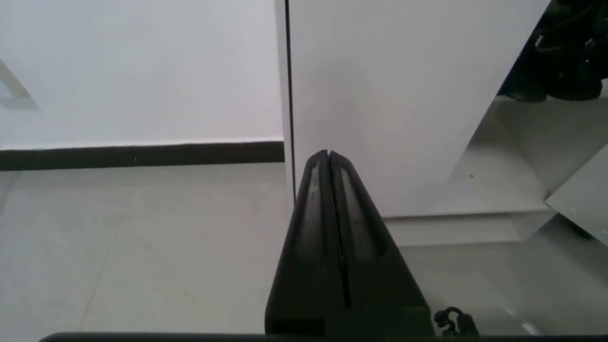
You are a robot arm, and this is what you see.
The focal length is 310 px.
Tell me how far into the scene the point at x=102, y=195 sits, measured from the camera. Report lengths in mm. 631mm.
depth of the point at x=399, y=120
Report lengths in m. 0.320m.
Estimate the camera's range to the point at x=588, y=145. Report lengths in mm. 418mm.
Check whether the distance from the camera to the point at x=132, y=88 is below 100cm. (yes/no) Yes.
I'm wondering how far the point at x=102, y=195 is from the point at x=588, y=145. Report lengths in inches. 33.0in.
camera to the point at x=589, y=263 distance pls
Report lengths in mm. 550mm.
